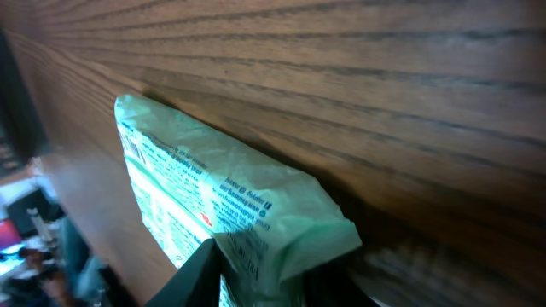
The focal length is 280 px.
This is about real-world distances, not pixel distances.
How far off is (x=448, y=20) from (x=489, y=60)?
1.0 centimetres

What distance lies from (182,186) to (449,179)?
3.14 inches

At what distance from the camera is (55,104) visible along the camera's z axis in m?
0.30

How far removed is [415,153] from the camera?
2.49 inches

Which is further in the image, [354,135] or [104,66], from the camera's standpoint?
[104,66]

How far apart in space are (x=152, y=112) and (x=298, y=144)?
0.07 meters

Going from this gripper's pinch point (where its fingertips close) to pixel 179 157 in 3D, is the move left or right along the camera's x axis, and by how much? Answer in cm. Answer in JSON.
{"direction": "left", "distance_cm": 3.2}

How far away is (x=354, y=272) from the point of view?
0.289 ft

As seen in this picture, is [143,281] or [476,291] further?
[143,281]

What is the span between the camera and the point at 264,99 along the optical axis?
89mm

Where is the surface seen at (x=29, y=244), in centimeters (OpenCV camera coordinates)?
(-185.8, 70.9, 211.3)

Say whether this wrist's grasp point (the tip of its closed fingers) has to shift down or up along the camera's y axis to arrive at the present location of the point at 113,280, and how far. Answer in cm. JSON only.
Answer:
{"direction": "down", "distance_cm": 16.9}

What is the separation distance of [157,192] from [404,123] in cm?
10.0

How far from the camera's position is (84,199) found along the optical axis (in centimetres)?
38.3

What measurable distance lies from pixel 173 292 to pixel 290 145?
5.1 cm

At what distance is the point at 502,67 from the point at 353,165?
0.04m

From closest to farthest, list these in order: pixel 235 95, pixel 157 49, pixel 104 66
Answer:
pixel 235 95
pixel 157 49
pixel 104 66

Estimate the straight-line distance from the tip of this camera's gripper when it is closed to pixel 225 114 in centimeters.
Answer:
5.3

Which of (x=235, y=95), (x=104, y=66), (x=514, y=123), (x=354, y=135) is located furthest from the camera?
(x=104, y=66)

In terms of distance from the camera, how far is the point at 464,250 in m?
0.06

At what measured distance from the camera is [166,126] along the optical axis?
0.11m

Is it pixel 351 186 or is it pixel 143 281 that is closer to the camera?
pixel 351 186

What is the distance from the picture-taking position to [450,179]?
6.0 cm

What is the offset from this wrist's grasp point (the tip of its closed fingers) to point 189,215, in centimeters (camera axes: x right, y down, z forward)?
(-2.9, -1.2, 0.6)

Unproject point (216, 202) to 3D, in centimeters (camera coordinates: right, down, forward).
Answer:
(-1.6, 1.5, 8.3)

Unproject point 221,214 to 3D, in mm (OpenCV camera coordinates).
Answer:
(-15, 19, 83)

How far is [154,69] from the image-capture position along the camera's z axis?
0.422 ft
